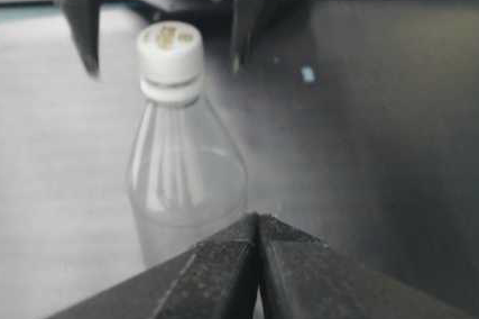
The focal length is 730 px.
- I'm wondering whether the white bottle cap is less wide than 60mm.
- yep
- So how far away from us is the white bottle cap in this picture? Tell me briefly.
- Seen from the camera, the white bottle cap lies at a depth of 332mm.
